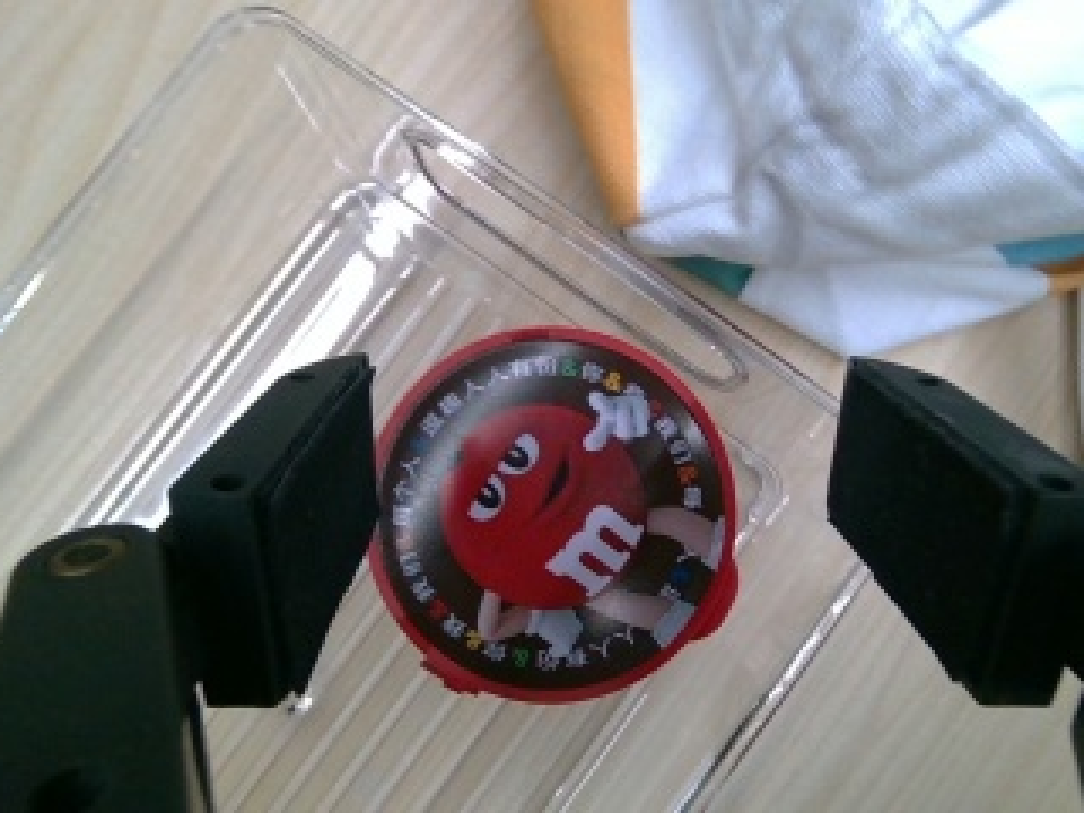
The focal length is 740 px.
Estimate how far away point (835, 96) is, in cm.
12.5
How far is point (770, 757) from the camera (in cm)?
19.7
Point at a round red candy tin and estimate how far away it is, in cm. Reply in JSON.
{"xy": [557, 570], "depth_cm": 12.3}
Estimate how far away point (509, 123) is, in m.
0.217
